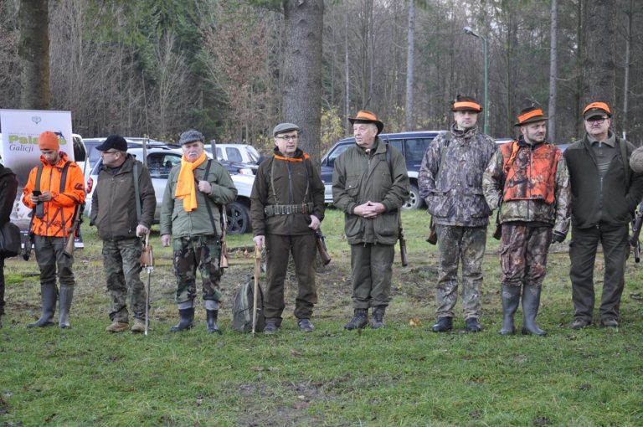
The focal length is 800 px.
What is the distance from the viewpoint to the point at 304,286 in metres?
7.85

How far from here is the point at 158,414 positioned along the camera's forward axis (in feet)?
17.0

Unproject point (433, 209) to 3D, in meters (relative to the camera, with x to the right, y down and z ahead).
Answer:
(1.05, -0.04, 7.52)

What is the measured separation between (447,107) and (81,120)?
23469mm

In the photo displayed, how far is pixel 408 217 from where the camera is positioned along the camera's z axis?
61.9 ft

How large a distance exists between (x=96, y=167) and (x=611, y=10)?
1063cm

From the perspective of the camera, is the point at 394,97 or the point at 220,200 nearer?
the point at 220,200

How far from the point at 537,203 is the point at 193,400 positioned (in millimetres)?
3533

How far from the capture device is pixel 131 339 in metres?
7.46

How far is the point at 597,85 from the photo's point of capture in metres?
10.1

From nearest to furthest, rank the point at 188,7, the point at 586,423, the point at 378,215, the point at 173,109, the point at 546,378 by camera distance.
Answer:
the point at 586,423, the point at 546,378, the point at 378,215, the point at 188,7, the point at 173,109

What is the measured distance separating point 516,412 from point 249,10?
9313 mm

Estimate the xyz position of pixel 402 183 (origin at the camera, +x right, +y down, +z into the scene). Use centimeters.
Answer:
(78, -29, 768)

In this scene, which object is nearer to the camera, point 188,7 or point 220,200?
point 220,200

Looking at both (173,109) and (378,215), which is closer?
(378,215)

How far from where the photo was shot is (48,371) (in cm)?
635

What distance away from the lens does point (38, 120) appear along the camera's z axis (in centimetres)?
1126

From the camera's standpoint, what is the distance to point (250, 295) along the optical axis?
7828mm

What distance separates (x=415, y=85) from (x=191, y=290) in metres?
46.1

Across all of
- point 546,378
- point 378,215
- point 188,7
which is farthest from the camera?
point 188,7

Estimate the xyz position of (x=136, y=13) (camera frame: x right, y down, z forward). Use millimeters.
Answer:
(-3087, -3324, 13297)

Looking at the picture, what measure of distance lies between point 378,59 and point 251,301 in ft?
130

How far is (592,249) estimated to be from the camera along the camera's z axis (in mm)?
7617
